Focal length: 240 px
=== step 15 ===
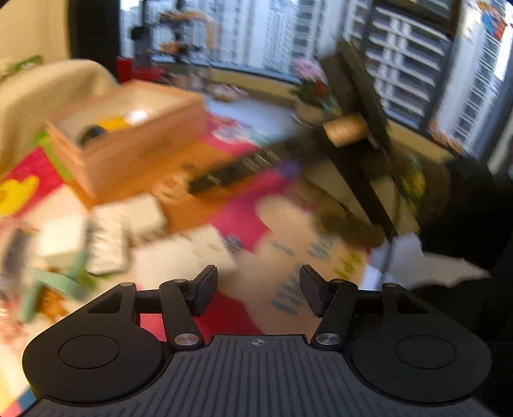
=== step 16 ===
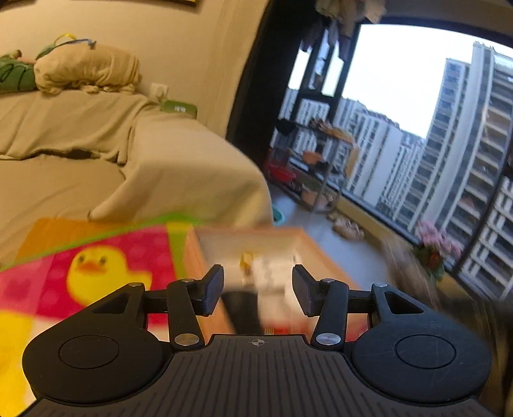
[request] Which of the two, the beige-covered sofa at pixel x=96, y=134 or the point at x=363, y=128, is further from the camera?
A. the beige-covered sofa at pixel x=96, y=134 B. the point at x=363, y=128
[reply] B. the point at x=363, y=128
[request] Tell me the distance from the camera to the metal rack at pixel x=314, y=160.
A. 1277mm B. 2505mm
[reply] B. 2505mm
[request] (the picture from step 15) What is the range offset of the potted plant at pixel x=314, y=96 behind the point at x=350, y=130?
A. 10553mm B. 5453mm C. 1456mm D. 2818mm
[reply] C. 1456mm
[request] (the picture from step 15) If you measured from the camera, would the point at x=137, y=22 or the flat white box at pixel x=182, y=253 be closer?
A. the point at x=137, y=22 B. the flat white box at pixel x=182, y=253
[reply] B. the flat white box at pixel x=182, y=253
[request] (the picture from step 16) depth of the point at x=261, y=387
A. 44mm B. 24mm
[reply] A. 44mm
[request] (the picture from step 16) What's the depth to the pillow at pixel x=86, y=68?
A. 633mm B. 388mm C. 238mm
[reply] A. 633mm
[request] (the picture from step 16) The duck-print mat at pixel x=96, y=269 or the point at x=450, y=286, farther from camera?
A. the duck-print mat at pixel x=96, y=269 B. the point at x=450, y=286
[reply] B. the point at x=450, y=286
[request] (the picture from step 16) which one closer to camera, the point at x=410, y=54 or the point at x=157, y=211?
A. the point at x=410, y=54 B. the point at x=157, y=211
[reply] B. the point at x=157, y=211
